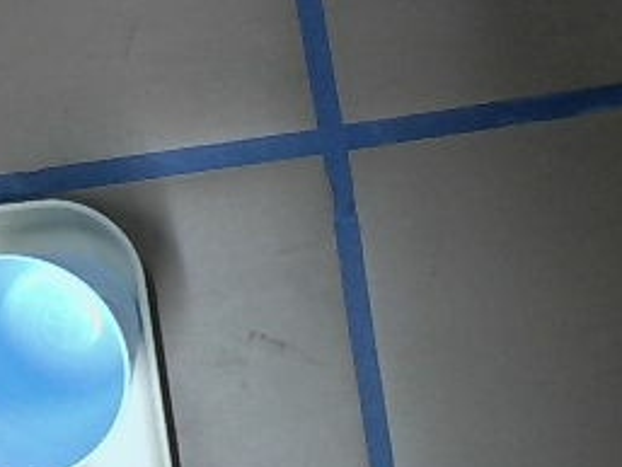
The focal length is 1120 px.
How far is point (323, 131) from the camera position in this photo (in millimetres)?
442

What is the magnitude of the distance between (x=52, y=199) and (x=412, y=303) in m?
0.148

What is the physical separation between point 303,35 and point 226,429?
16.0 cm

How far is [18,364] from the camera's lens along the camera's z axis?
0.426 meters

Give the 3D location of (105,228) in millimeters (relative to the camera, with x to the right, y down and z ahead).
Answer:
(-79, -2, 436)

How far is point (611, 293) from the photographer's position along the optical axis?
1.470 ft

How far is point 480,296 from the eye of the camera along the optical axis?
0.449m

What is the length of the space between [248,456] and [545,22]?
20.9 centimetres

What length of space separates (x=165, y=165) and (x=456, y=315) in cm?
13.0

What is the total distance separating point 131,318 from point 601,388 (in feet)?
0.628

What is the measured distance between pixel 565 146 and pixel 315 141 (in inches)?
3.85

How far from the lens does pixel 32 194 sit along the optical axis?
17.47 inches

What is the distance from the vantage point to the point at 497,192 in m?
0.444

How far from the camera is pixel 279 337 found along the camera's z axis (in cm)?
45.1

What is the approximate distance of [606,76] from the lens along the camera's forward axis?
1.440 feet

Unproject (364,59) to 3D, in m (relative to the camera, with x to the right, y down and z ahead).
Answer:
(0.021, -0.067, 0.439)

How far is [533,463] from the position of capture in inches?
17.95

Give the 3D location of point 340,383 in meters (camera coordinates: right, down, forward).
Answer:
(0.012, 0.061, 0.453)
